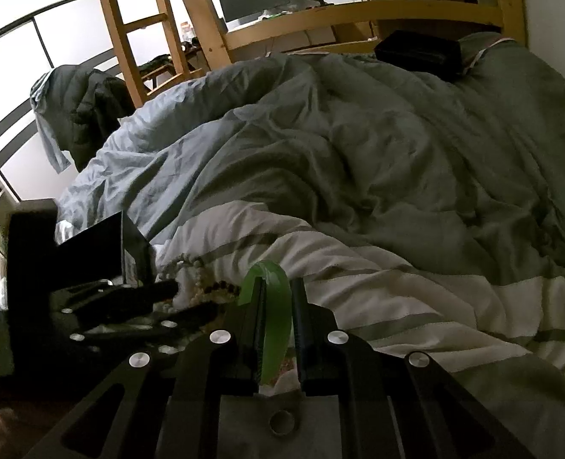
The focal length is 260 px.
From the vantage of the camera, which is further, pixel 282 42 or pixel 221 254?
pixel 282 42

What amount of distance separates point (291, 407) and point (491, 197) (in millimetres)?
258

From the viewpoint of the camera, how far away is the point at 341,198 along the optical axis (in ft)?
0.865

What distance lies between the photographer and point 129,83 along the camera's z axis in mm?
635

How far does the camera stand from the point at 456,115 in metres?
0.264

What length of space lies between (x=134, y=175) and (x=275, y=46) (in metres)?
1.969

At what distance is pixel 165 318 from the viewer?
0.161 meters

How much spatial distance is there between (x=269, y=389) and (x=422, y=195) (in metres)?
0.220

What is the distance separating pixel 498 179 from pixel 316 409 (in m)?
0.270

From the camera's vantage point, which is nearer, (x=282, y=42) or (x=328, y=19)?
(x=328, y=19)

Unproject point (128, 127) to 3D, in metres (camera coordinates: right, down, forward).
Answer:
(-0.383, -0.252, 0.536)

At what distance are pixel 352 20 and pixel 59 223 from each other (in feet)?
3.073

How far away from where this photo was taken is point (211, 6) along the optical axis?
2.174 ft

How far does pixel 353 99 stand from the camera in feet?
1.172

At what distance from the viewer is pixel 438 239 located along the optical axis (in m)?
0.183

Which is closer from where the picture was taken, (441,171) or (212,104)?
(441,171)

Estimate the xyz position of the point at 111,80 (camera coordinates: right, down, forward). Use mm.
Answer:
(-884, -764, 982)

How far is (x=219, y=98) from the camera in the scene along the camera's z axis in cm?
46.2

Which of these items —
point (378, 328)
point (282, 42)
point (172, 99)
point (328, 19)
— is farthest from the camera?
point (282, 42)

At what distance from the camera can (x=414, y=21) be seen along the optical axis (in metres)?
0.591

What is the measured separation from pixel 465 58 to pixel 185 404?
2.187ft

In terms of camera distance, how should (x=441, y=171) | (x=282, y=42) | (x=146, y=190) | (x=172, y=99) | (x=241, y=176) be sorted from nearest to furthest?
(x=441, y=171) → (x=241, y=176) → (x=146, y=190) → (x=172, y=99) → (x=282, y=42)

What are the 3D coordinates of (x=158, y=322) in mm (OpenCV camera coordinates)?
(-82, 62, 153)
